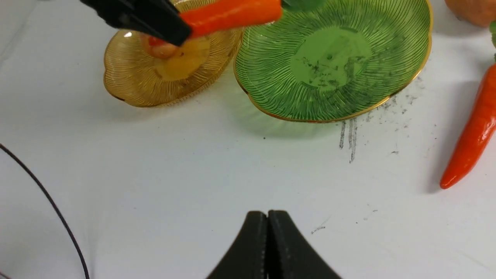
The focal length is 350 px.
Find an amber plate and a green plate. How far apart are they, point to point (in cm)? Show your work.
Amber plate: at (150, 81), depth ≈ 59.0 cm
Green plate: at (326, 61), depth ≈ 49.2 cm
Gap across the image ≈ 27.5 cm
Depth gap = 59.0 − 49.2 = 9.8 cm
Straight-line distance = √(gap across the image² + depth gap²) = √(27.5² + 9.8²) = 29.2 cm
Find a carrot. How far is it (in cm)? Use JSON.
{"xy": [479, 128], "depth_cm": 35.5}
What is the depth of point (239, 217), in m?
0.44
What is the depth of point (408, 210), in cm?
37.0
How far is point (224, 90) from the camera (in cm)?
54.4
